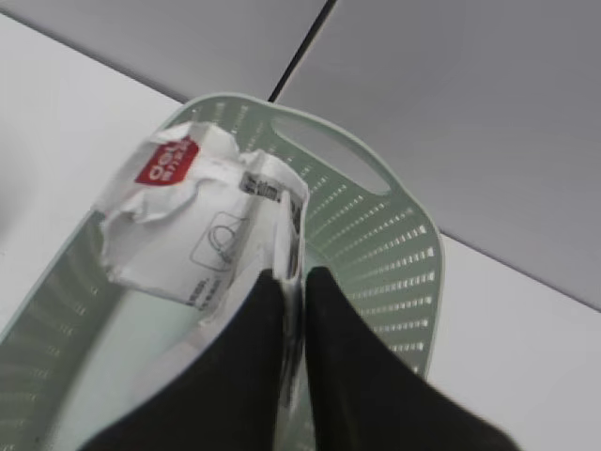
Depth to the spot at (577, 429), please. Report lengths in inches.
I'd estimate 12.8 inches.
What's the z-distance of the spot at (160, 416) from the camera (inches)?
Around 2.4 inches.
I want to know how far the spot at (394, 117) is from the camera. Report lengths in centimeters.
About 25.0 centimeters from the camera.
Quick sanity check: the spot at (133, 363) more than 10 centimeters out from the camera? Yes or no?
yes
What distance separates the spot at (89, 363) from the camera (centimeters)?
It's about 22.9 centimeters away.
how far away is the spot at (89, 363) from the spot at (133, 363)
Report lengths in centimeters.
They're about 2.1 centimeters apart.
